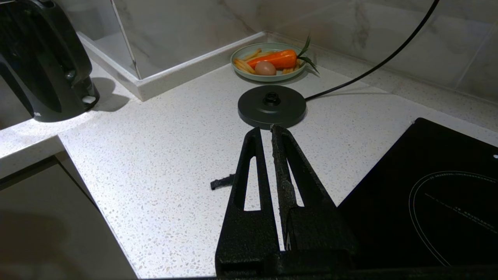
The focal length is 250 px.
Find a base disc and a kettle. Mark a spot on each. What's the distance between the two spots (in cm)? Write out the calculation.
Base disc: at (272, 105), depth: about 50.7 cm
Kettle: at (43, 62), depth: about 46.6 cm
Difference in the image plane: about 43.7 cm
Depth difference = 50.7 - 46.6 = 4.1 cm
Total distance = sqrt(difference in the image plane^2 + depth difference^2) = sqrt(43.7^2 + 4.1^2) = 43.9 cm
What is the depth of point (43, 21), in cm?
43.6
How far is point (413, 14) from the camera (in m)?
0.470
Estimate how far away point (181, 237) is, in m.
0.332
